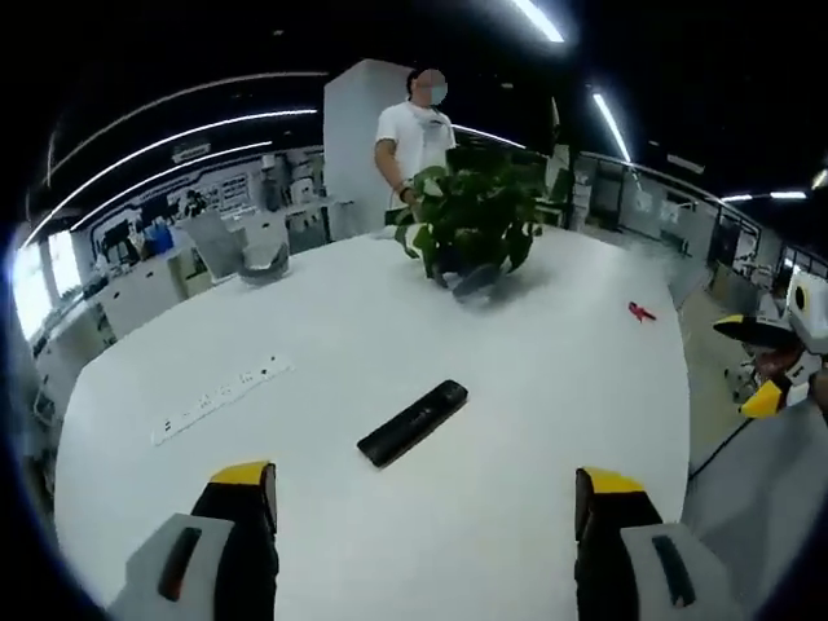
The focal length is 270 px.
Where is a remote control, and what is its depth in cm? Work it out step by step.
Pixel: (414, 422)
Endpoints: (405, 409), (425, 437)
Size in pixels = √((425 - 405)² + (437 - 409)²) = 34 px
True size ≈ 4.1 cm
Depth = focal length · true size / size in pixels = 270 · 4.1 / 34 = 32.6 cm
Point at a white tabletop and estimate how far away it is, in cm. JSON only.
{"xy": [518, 388], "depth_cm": 36.4}
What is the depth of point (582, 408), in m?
0.327
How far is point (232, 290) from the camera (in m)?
0.673
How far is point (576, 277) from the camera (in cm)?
73.1
